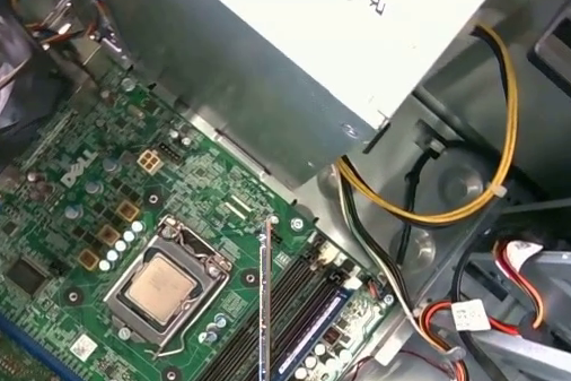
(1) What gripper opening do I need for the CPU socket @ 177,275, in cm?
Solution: 4.9 centimetres
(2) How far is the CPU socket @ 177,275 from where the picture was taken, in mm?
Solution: 261 millimetres
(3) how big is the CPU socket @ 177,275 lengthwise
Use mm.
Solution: 69 millimetres
